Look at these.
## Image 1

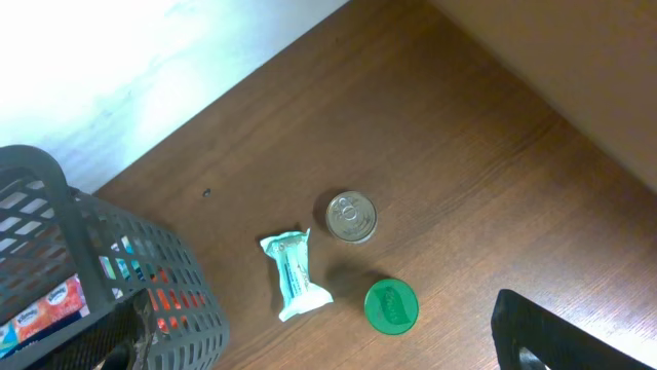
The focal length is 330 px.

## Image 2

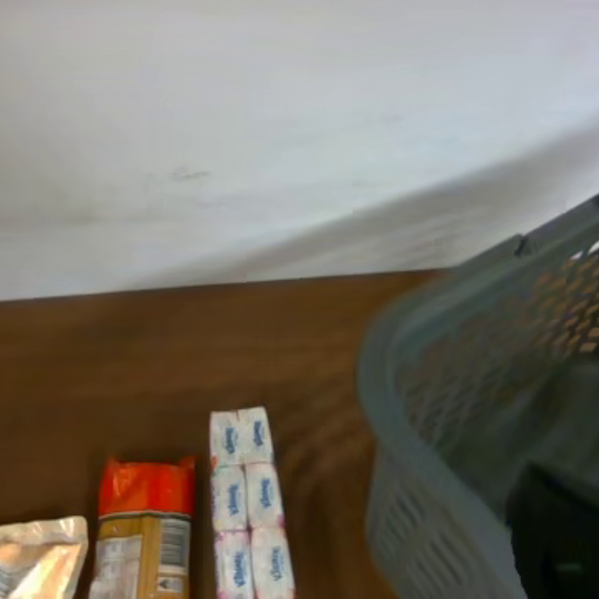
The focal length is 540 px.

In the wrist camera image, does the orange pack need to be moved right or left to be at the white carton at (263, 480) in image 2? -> right
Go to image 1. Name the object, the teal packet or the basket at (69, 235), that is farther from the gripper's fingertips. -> teal packet
